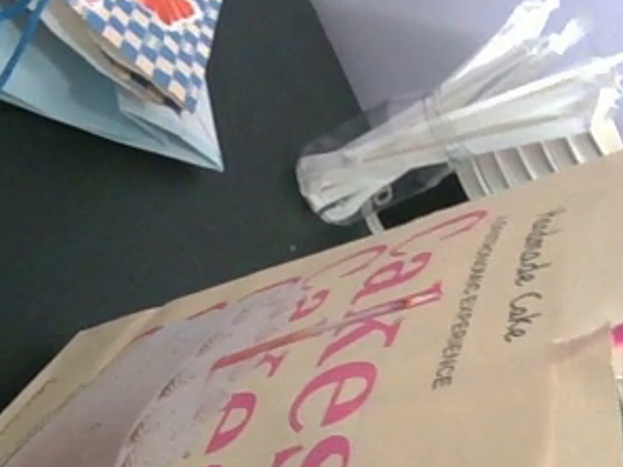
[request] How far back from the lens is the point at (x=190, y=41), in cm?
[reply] 50.9
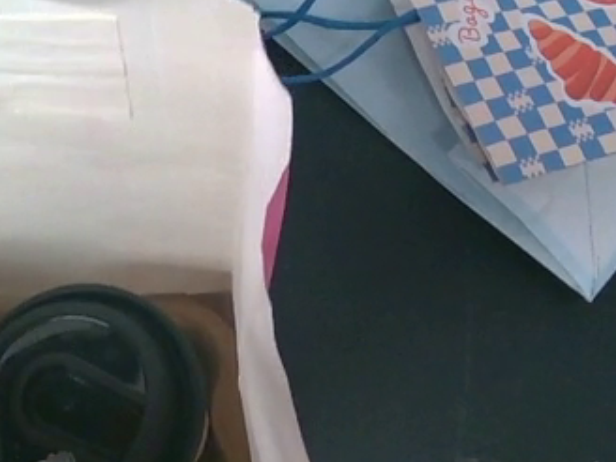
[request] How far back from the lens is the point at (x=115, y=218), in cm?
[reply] 24.2
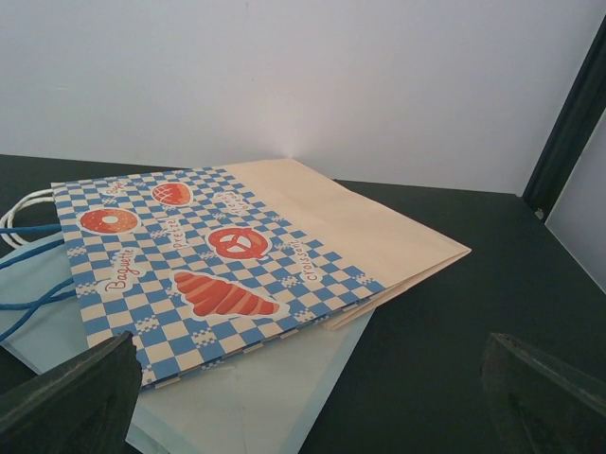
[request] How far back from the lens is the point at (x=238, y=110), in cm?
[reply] 47.0
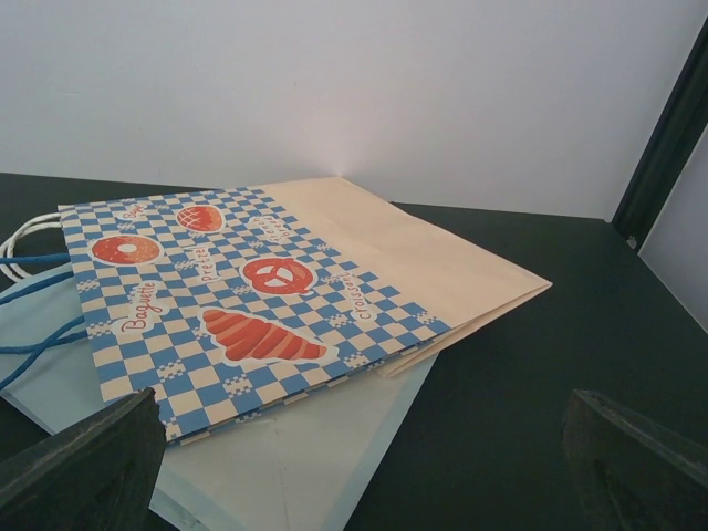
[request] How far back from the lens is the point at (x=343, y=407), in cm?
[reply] 23.2
